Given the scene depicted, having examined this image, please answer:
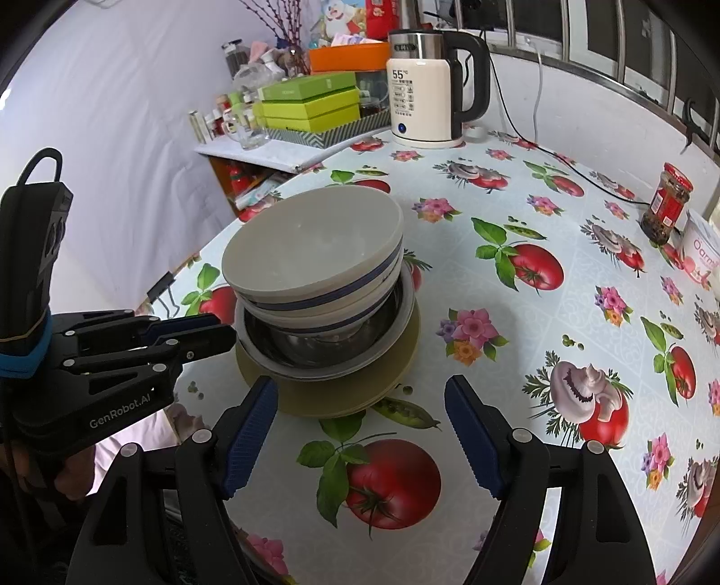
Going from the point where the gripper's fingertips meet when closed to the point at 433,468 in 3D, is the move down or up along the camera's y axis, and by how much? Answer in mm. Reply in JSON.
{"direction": "down", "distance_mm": 76}

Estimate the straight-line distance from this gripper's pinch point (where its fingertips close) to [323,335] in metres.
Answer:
0.04

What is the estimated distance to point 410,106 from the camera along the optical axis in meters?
0.39

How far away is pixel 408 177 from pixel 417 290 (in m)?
0.22

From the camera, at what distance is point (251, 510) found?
156mm

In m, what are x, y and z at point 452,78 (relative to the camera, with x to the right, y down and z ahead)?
(0.158, -0.385, 0.331)

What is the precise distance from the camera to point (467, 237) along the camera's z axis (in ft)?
0.94

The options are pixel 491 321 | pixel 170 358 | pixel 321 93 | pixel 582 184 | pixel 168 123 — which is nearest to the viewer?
pixel 170 358

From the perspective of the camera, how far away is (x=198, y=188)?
922 millimetres

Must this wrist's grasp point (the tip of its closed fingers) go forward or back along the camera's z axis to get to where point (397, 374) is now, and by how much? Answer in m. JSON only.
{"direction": "forward", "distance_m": 0.051}

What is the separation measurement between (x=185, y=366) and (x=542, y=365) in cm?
33.5

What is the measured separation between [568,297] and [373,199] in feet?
0.71

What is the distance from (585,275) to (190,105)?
1231mm

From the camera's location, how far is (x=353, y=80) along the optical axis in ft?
1.53

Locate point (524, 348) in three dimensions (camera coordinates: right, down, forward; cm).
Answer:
(14.0, 3.6, 20.2)

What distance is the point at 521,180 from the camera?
1.153 ft

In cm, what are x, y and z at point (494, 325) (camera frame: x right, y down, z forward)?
(11.7, 1.6, 22.0)

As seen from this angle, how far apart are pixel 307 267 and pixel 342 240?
1.09 inches

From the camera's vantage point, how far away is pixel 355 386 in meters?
0.18

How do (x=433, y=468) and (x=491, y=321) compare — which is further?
(x=491, y=321)

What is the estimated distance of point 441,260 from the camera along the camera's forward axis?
0.27 m

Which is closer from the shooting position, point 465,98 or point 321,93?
point 321,93

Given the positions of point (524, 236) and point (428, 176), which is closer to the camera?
point (524, 236)

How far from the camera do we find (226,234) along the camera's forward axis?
36.0cm

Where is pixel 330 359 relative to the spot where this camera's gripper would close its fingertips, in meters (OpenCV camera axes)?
(-0.020, -0.002, 0.050)

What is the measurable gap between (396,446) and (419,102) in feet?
1.62

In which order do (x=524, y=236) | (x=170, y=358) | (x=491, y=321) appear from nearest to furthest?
(x=170, y=358) < (x=491, y=321) < (x=524, y=236)
